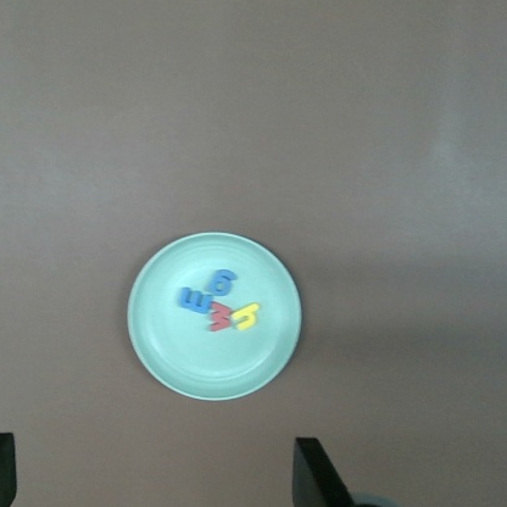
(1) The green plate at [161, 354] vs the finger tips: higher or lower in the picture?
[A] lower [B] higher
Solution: [B] higher
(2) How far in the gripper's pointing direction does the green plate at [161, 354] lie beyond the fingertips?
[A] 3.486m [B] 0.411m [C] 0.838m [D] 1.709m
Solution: [B] 0.411m
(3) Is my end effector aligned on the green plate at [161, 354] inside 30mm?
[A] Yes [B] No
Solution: [B] No
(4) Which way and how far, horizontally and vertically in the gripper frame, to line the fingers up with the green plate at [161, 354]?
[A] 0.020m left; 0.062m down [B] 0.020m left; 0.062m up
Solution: [A] 0.020m left; 0.062m down
